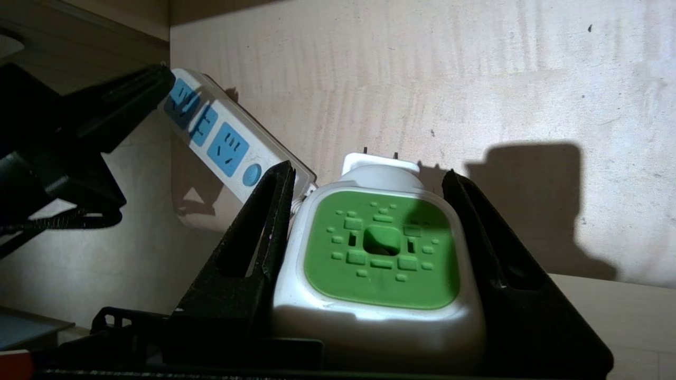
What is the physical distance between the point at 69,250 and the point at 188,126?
3108mm

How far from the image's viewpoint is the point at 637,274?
198mm

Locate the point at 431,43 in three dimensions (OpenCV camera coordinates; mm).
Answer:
(64, -105, 238)

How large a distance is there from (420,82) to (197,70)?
22.9 cm

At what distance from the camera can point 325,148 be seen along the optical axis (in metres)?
0.278

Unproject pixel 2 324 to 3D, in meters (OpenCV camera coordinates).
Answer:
(-2.938, 1.161, 2.925)

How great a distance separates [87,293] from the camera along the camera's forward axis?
8.204ft

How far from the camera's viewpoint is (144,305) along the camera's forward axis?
214.0 cm

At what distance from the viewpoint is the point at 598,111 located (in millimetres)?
197

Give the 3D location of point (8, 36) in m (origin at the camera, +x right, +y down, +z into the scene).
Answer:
(-0.825, -0.386, 0.836)

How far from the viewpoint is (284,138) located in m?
0.295

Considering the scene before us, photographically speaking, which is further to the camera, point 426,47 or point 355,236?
point 426,47

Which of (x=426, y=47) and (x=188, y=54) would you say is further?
(x=188, y=54)

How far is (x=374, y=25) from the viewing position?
0.838 feet

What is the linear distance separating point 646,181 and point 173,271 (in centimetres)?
221.3

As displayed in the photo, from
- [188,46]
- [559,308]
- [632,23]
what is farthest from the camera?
[188,46]

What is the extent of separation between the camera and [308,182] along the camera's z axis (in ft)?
0.905

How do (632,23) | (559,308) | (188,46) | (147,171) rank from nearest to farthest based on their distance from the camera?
(559,308) → (632,23) → (188,46) → (147,171)

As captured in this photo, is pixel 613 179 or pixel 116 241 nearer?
pixel 613 179

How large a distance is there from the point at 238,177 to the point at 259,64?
0.350 feet

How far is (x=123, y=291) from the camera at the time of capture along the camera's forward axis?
226.5 cm

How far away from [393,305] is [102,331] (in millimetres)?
845

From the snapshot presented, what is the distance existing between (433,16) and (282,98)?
136 millimetres
